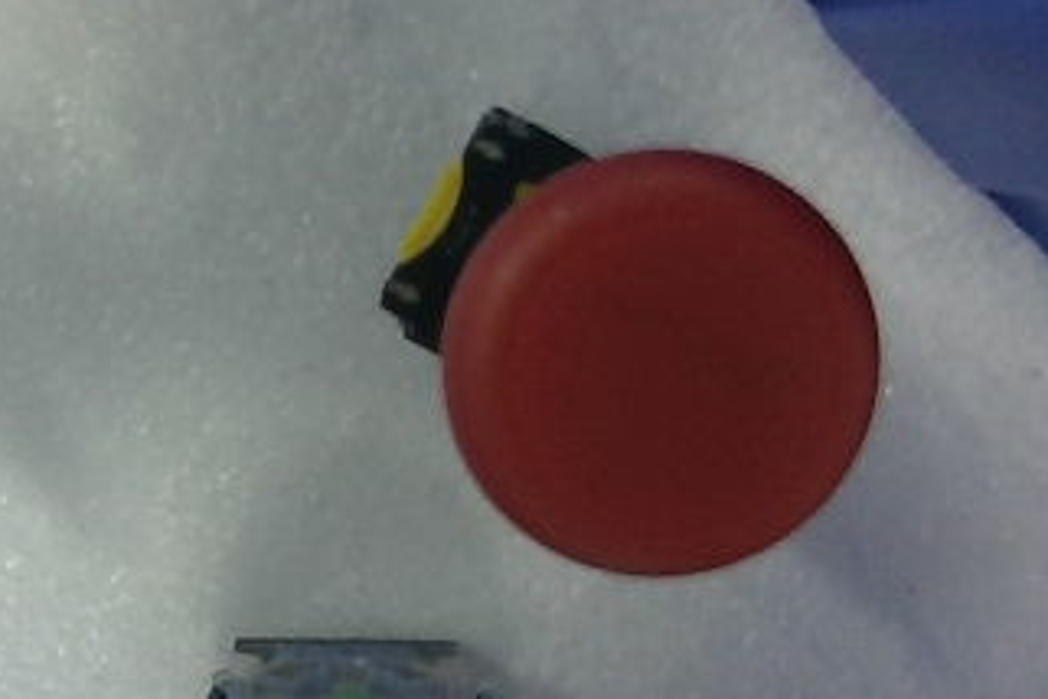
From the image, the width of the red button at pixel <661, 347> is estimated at 3.7 cm.
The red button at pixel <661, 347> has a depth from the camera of 12.9 cm.
